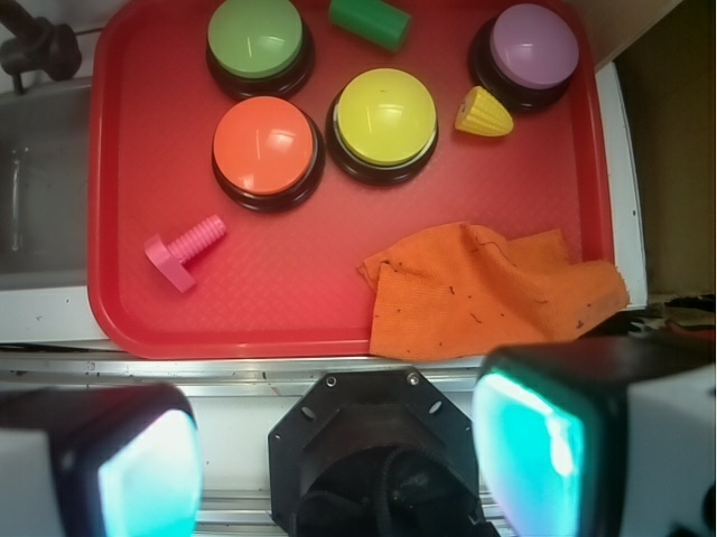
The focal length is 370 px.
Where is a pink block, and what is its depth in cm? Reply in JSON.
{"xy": [182, 250], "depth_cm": 26.0}
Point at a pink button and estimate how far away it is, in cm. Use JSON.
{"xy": [534, 44], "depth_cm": 27.6}
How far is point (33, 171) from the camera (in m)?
0.291
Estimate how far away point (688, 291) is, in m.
0.280
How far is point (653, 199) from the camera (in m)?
0.305
